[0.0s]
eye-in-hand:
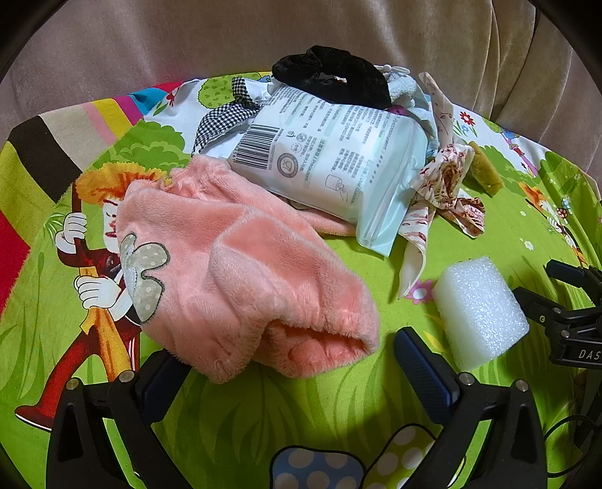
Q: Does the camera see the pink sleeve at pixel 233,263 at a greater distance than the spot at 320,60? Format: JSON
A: {"result": false}
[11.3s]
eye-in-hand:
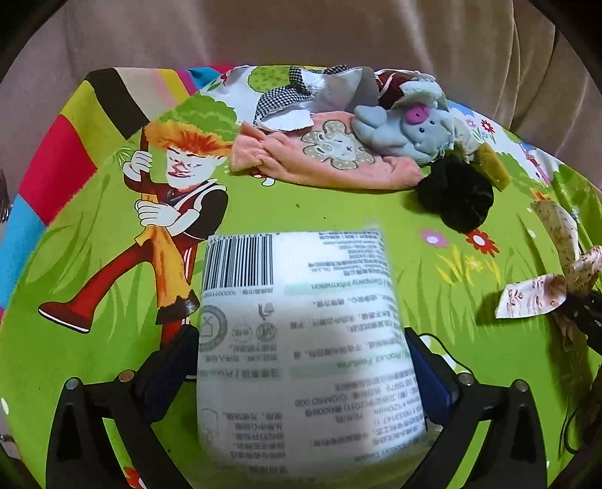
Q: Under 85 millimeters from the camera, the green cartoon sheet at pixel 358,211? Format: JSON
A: {"result": false}
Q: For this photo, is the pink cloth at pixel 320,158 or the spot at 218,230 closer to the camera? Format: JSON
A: {"result": "spot at 218,230"}
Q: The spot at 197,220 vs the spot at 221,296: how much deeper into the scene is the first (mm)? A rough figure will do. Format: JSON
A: {"result_mm": 67}
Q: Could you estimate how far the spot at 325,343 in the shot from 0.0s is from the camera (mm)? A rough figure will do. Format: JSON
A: {"result_mm": 96}
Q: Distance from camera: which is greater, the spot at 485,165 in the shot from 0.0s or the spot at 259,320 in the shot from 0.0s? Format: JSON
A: {"result": "spot at 485,165 in the shot from 0.0s"}
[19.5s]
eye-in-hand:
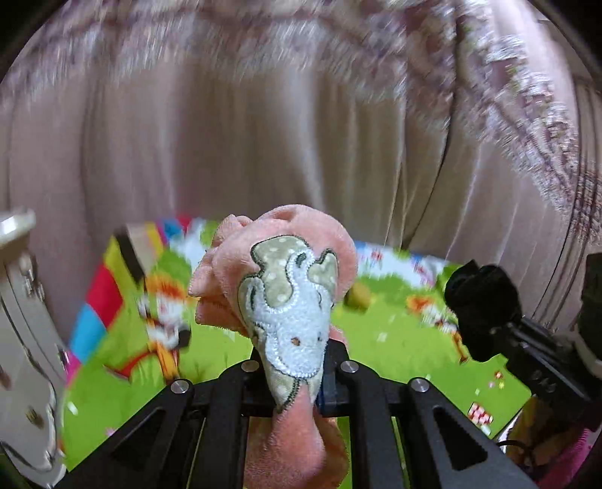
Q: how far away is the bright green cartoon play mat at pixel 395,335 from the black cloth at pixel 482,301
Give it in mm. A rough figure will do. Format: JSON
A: {"result_mm": 339}
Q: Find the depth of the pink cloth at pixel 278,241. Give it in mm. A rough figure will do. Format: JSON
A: {"result_mm": 97}
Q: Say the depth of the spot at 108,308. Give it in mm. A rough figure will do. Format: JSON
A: {"result_mm": 234}
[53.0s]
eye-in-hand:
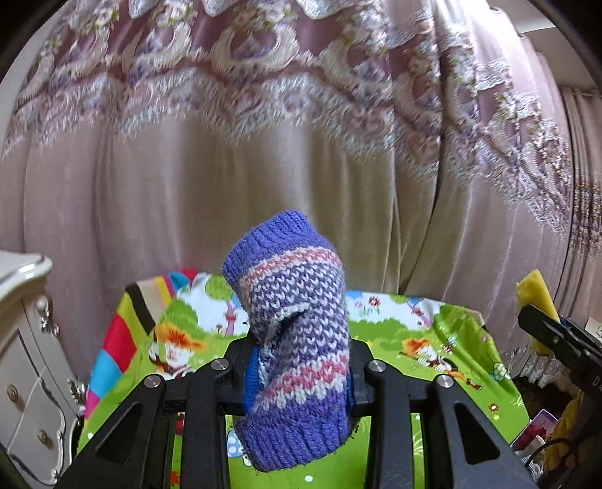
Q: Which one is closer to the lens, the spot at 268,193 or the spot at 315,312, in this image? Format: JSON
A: {"result": "spot at 315,312"}
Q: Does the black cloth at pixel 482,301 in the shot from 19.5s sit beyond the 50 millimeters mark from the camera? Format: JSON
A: {"result": true}
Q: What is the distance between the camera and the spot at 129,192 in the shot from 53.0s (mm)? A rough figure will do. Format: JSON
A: {"result_mm": 417}
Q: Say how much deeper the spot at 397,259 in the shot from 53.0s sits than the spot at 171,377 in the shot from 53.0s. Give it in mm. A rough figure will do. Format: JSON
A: {"result_mm": 362}
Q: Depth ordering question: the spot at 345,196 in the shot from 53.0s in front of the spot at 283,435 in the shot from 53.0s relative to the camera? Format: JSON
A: {"result": false}
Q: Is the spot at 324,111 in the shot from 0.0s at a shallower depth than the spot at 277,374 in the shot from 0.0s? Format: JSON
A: {"result": false}
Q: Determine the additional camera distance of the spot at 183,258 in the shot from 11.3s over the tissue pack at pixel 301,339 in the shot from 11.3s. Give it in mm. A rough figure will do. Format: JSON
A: {"result_mm": 56}
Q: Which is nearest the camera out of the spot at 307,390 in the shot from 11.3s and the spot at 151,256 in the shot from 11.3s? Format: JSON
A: {"result": "spot at 307,390 in the shot from 11.3s"}
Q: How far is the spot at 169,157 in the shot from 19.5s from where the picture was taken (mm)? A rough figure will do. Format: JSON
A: {"result_mm": 462}
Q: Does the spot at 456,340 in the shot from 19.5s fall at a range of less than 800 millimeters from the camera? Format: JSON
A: {"result": true}
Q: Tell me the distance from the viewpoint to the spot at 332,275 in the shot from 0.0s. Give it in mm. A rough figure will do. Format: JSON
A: {"result_mm": 94}
